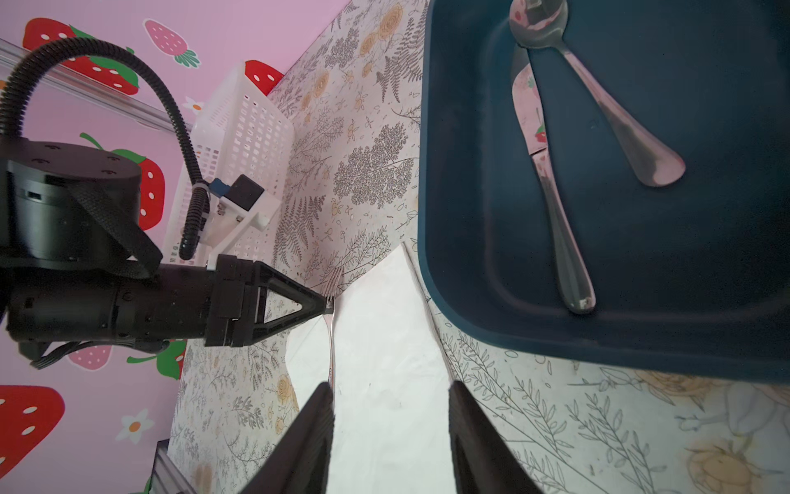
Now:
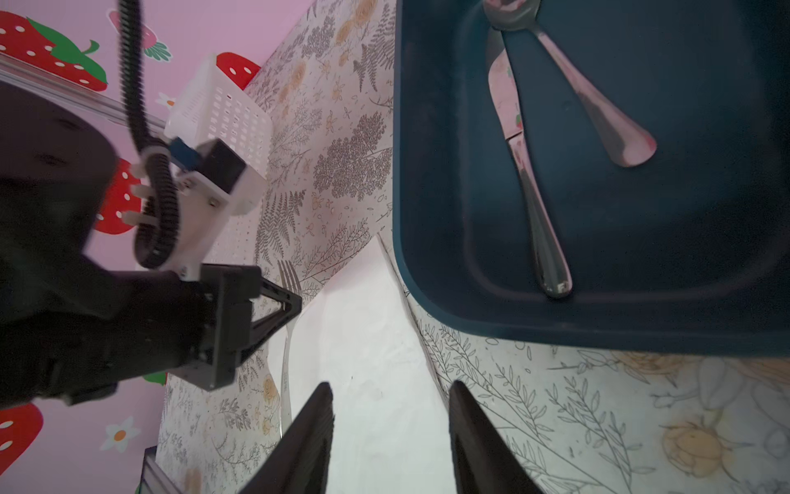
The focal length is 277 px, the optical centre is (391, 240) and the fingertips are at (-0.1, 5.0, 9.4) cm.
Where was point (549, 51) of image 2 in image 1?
[575, 69]
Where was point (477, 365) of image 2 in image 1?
[496, 377]
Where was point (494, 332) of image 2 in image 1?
[514, 344]
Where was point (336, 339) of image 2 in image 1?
[355, 344]
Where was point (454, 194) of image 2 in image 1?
[476, 207]
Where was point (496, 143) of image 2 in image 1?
[519, 156]
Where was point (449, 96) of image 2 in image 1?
[473, 110]
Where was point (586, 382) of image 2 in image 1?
[609, 400]
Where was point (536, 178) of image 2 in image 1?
[559, 192]
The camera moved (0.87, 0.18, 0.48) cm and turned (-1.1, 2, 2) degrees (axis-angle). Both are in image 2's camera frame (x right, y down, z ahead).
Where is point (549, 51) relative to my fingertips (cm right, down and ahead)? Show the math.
Match in image 1: (575, 69)
Lens distortion: small
With the camera's turn undone = (575, 69) rotated by (1.1, -2, -2) degrees = (557, 59)
Disparity in x = 557 - 549 = 8 px, too small to triangulate
Depth by eye: about 17.6 cm
Right of the camera: about 10.1 cm
Down from the camera: about -11.3 cm
From the fingertips = (right, down, depth) - fingertips = (10.1, -11.3, 17.6) - (-0.1, 5.0, 9.4) = (10.2, -16.3, 8.2) cm
Between the fingers? no
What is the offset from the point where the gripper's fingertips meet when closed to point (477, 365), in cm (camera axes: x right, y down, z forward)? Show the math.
Match in image 1: (496, 377)
Lens distortion: small, but non-square pixels can throw off triangulation
Depth by eye: about 17.8 cm
Right of the camera: about 5.6 cm
Down from the camera: about 7.5 cm
From the fingertips = (right, down, depth) - fingertips = (5.6, 7.5, 17.8) - (-0.1, 5.0, 9.4) = (5.7, 2.5, 8.4) cm
Between the fingers? no
